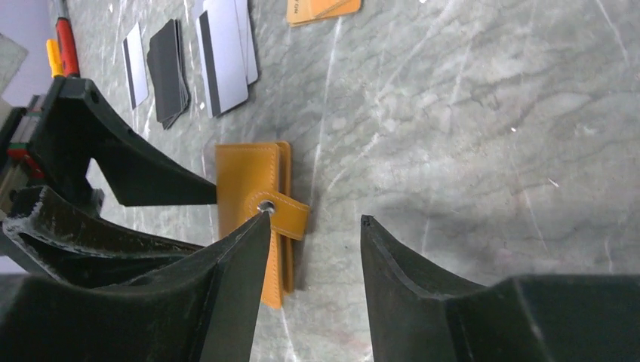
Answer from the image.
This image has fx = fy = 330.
> In the photo, does the card holder near (252,164) appear to the left of the hand? Write 1 for yes and 0 for no.
1
> How far forward is the card holder near (252,164), measured from the fingertips along where the gripper points, in centimetres? Number only.
6.0
